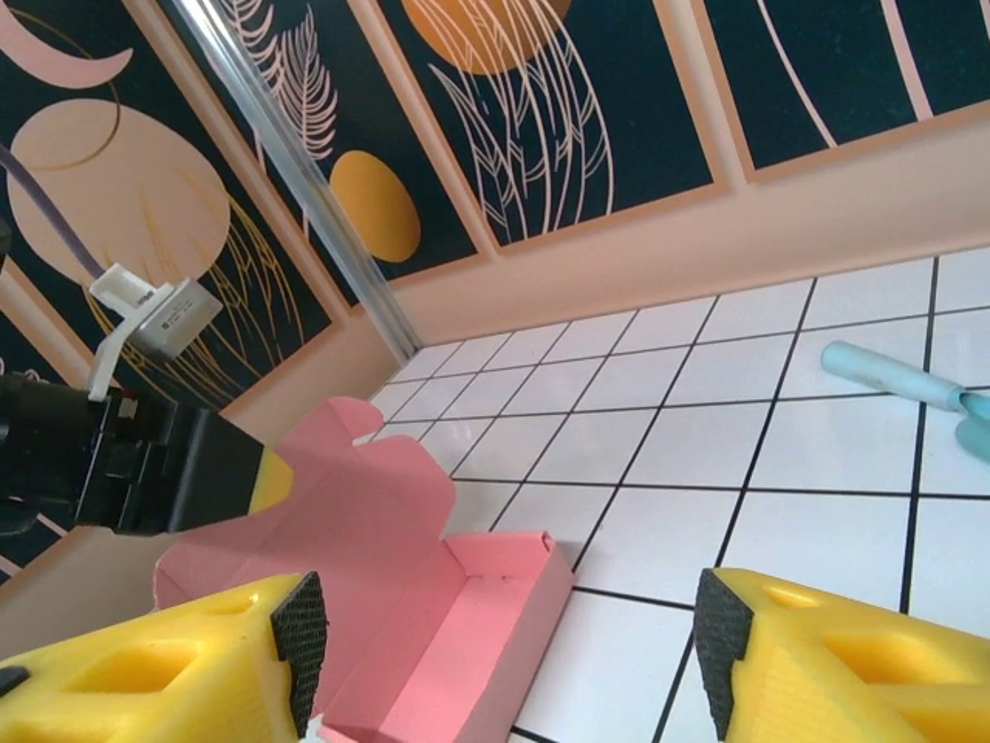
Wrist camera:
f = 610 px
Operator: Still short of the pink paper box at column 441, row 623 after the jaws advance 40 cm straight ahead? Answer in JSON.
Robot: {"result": false}
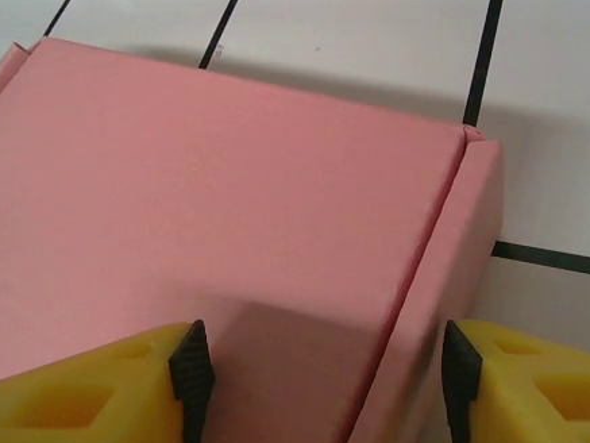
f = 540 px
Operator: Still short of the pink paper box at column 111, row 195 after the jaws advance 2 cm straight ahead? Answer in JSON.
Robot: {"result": true}
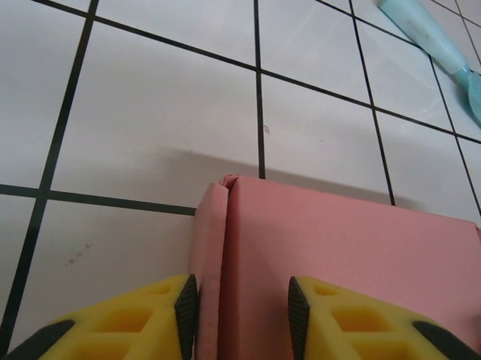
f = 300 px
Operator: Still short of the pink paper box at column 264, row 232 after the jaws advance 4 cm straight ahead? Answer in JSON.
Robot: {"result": false}
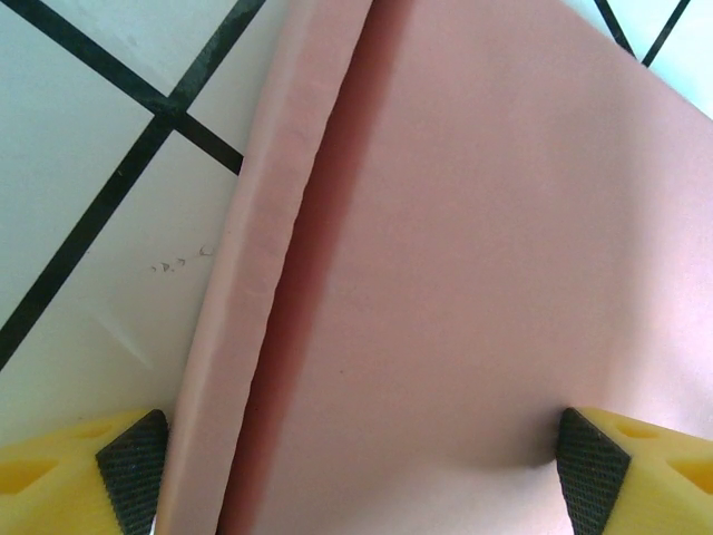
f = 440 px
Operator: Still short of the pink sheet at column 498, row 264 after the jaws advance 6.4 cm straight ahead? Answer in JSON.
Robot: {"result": false}
